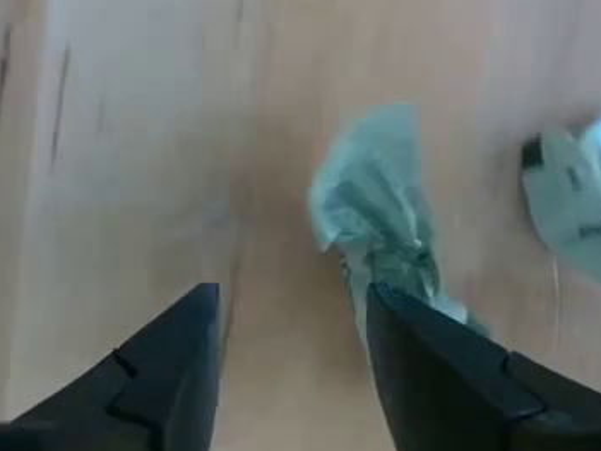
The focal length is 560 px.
**Estimate the real-world distance between the spot at pixel (324, 153) and the spot at pixel (374, 28). A rough figure will do.**
1in.

**If you measured straight from the spot at pixel (523, 28) to the spot at pixel (293, 30) with a ruler, what would you get? A rough figure will do.**
2in.

**I'm trying to figure out if the spot at pixel (480, 345) or the spot at pixel (293, 30) is closer to the camera. Which?
[1] the spot at pixel (480, 345)
[2] the spot at pixel (293, 30)**
1

**Quick one: depth of the spot at pixel (324, 153)?
[1] 5in
[2] 21in
[3] 13in
[4] 8in**
1

**How far away from the viewer does the spot at pixel (451, 196) sit?
[1] 14in
[2] 5in
[3] 23in
[4] 8in**
2

**Give me the depth of the spot at pixel (523, 28).
[1] 3in
[2] 5in**
2

**Where along the depth axis is the spot at pixel (434, 110), counting from the camera?
[1] 8in
[2] 5in**
2

**I want to know how far the spot at pixel (374, 28) is from the camera.
[1] 7in
[2] 4in
[3] 11in
[4] 18in**
2

